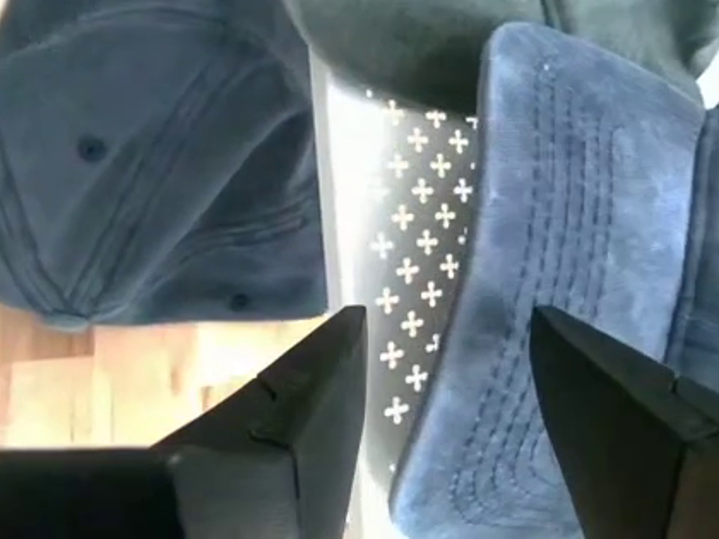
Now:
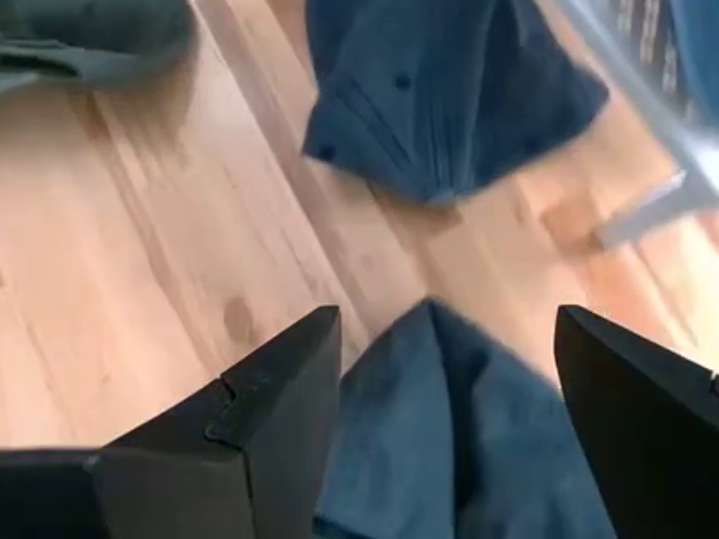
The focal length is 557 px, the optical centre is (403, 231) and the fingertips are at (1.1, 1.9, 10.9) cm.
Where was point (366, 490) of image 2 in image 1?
out of view
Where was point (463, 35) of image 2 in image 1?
[225, 128]
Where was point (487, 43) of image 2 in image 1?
[252, 153]
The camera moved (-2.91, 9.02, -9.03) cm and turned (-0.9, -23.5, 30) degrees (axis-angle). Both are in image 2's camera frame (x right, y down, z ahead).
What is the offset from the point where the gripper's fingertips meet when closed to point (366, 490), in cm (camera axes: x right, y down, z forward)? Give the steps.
Match in image 1: out of view, so can't triangulate
Depth ~ 25.2 cm
Right of the camera = (x - centre x) * depth / focal length = (366 - 403) * 25.2 / 557 = -1.7 cm
Down from the camera = (y - centre y) * depth / focal length = (490 - 231) * 25.2 / 557 = 11.7 cm
From the fingertips = (right, down, depth) - fingertips = (-1.7, 11.7, 25.2) - (1.1, 1.9, 10.9) = (-2.8, 9.8, 14.3) cm
Between the fingers? no
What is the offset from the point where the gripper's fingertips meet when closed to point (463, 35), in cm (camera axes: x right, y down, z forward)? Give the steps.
Match in image 1: (225, 128)
Lens distortion: small
Without the rotation = (225, 128) rotated by (0.9, 23.5, -30) degrees = (421, 166)
Parallax in y = 166 - 35 = 131 px
Pixels from centre = 166 - 231 = -65 px
Depth = (focal length * move down - pixels from centre * move ahead) / parallax = (557 * 9.02 - (-65) * (-9.03)) / 131 = (5024.14 - 586.95) / 131 = 4437.19 / 131 = 33.9 cm
Right of the camera = (x - centre x) * depth / focal length = (463 - 403) * 33.9 / 557 = 3.7 cm
Down from the camera = (y - centre y) * depth / focal length = (35 - 231) * 33.9 / 557 = -11.9 cm
From the fingertips = (right, down, depth) - fingertips = (3.7, -11.9, 33.9) - (1.1, 1.9, 10.9) = (2.6, -13.8, 23.0) cm
Between the fingers? no
